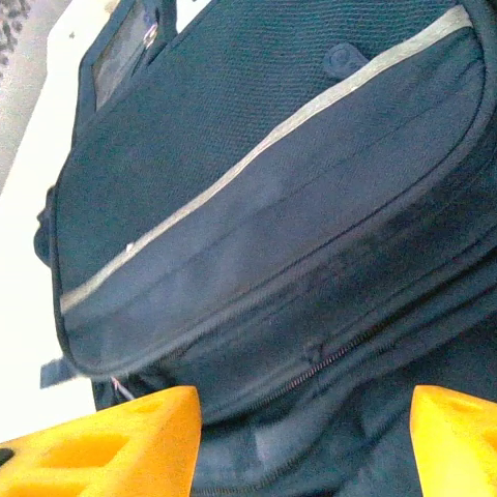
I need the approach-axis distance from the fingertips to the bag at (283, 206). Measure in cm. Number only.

7

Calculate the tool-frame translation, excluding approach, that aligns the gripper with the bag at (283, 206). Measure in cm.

left: 1 / up: 2

